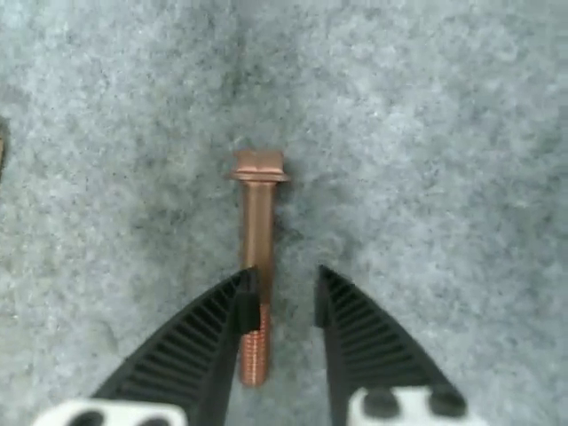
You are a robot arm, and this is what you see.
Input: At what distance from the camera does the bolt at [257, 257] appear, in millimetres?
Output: About 126 millimetres.
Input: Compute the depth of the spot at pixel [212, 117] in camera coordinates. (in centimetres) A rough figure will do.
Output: 14 centimetres or so.
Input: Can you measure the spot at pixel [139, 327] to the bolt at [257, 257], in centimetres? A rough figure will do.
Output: Close to 5 centimetres.
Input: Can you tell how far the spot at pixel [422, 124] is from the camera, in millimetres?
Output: Its depth is about 130 millimetres.
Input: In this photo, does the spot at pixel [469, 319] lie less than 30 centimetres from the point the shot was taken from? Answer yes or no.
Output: Yes.
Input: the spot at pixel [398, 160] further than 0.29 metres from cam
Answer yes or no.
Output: No.
